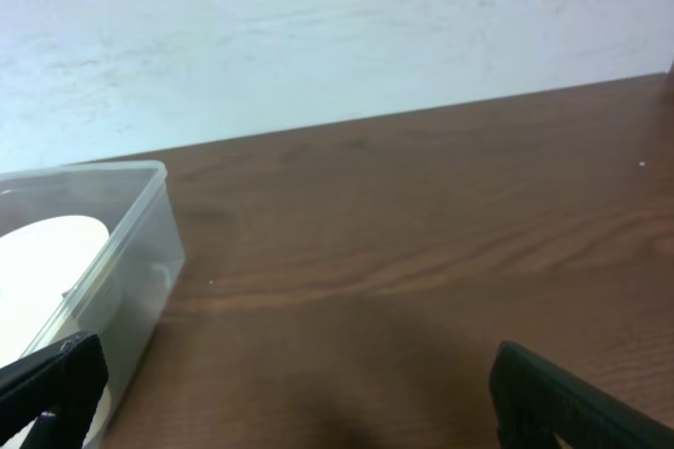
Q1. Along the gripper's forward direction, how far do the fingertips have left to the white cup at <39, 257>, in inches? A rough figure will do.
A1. 9

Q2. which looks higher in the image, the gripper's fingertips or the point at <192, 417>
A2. the gripper's fingertips

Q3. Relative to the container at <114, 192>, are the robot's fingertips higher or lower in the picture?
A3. lower

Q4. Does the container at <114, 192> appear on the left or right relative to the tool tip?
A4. left

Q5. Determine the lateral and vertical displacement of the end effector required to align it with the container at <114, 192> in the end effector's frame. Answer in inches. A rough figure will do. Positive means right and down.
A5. -6, 2

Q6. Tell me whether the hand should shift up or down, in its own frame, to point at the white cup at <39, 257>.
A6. down

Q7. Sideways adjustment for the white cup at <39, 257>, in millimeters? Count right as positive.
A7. -214

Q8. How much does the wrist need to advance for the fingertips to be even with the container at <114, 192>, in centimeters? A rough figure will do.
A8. 25

